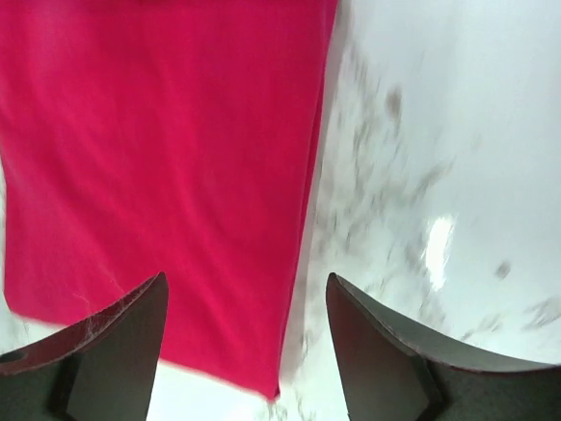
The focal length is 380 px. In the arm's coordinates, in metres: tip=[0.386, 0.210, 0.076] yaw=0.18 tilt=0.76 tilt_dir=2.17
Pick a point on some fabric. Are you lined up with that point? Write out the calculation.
Fabric: at (157, 123)
Spot straight below the gripper: (288, 251)
Gap right in the picture ~ -0.080 m
Gap up in the picture ~ 0.071 m
Picture right, in the arm's axes = (cos(yaw), sin(yaw)) = (cos(0.18), sin(0.18)) = (0.984, 0.179)
Picture up, in the arm's axes = (-sin(yaw), cos(yaw)) = (-0.179, 0.984)
Move = gap right * picture right + gap up * picture up = -0.080 * (0.984, 0.179) + 0.071 * (-0.179, 0.984) = (-0.091, 0.056) m
New position = tip + move = (0.386, 0.210) + (-0.091, 0.056) = (0.295, 0.266) m
Distance to move = sqrt((-0.091)**2 + 0.056**2) = 0.107 m
Lined up (within 0.02 m)? 0.107 >= 0.02, so no
